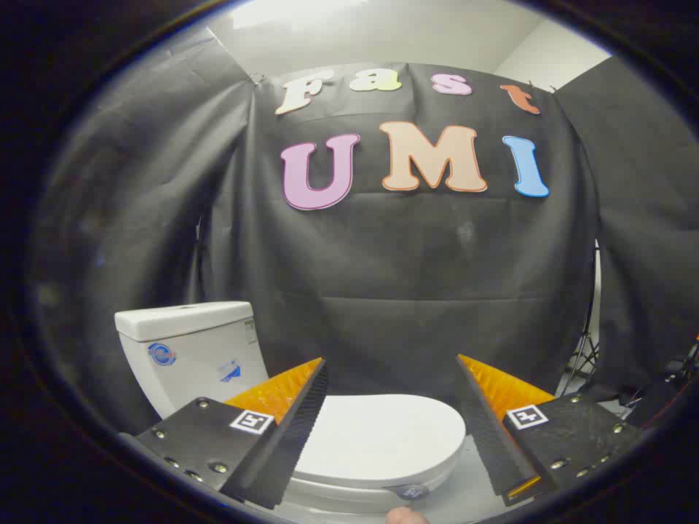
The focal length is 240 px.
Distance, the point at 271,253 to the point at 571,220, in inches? My estimate is 41.0 inches.
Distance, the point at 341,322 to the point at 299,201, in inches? My estimate is 17.9 inches.
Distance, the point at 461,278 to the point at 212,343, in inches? My estimate is 26.4 inches.
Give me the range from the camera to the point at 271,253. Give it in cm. 76.3 centimetres or so.
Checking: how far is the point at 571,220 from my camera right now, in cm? Depth: 54.8 centimetres.
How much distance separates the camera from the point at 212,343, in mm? The point at 212,343 sits about 429 millimetres away.
